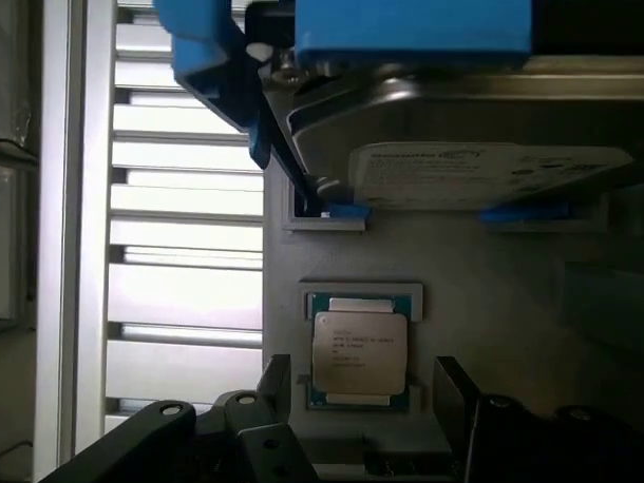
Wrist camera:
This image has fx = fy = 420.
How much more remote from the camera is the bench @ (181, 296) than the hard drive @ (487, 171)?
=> 0.109 m
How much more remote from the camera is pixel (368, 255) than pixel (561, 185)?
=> 0.079 m
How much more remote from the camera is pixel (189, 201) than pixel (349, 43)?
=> 0.166 m
